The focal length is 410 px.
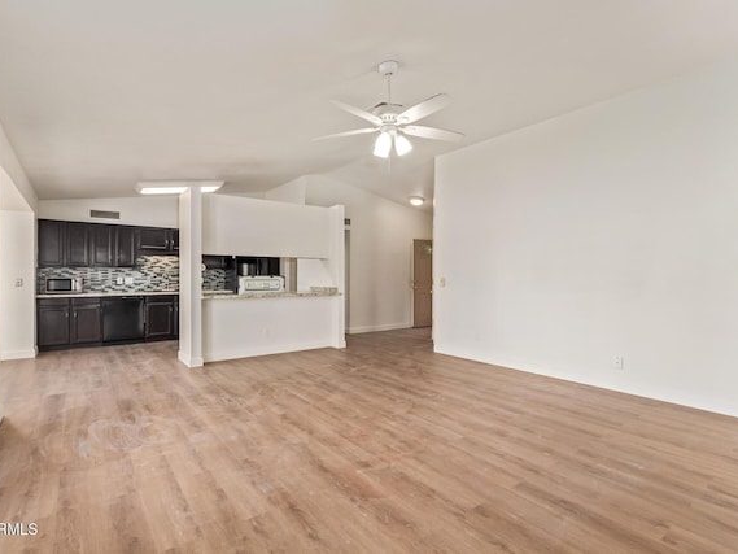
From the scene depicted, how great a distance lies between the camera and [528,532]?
6.54 ft

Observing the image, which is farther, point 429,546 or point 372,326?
point 372,326

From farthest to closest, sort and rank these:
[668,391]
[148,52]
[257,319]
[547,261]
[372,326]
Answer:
[372,326]
[257,319]
[547,261]
[668,391]
[148,52]

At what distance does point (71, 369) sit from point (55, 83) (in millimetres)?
3851

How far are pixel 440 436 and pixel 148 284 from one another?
676cm

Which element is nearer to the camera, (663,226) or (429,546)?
(429,546)

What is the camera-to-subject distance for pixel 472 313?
19.5ft

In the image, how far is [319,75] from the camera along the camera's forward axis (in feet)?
11.3

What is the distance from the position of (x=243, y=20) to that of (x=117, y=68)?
1.07 m

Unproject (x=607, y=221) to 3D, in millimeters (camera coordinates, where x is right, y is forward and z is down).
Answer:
(2625, 4522, -614)

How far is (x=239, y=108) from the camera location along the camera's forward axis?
388 cm

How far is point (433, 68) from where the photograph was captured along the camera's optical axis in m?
3.51

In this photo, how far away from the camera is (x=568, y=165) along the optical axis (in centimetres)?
484

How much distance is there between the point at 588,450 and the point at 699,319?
6.59 ft

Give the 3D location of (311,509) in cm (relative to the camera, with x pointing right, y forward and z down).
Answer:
(-31, 216, 124)

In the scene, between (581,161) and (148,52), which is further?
(581,161)

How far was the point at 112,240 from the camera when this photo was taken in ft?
23.2

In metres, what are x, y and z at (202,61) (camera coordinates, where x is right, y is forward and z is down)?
(-1.21, 2.93, -1.57)

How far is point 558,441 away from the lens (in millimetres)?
3072

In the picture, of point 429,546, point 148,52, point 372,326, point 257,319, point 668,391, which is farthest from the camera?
point 372,326

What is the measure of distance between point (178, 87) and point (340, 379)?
3.37 m

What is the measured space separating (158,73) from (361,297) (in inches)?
236

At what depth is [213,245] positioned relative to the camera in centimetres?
579
